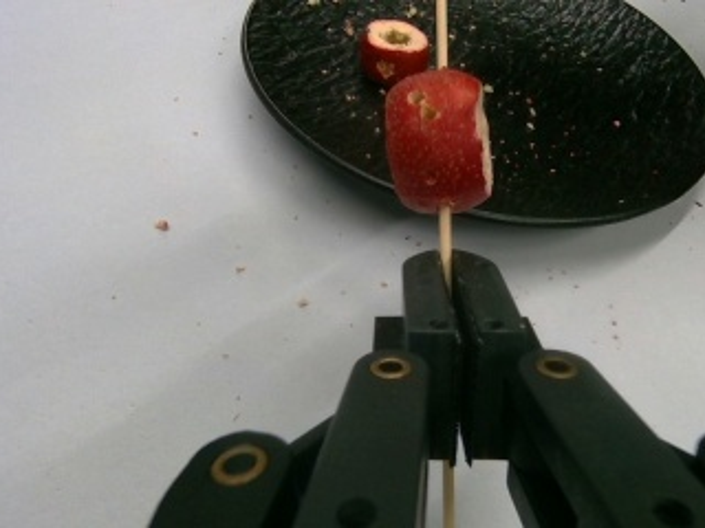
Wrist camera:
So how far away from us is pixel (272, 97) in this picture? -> 0.173m
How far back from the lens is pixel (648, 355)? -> 0.146m
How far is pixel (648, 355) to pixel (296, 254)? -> 0.120m
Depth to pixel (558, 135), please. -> 0.193m
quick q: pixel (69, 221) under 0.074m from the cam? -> no
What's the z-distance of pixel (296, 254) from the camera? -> 0.162m
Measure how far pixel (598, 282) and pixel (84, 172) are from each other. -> 0.187m
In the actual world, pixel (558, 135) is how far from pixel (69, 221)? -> 0.186m
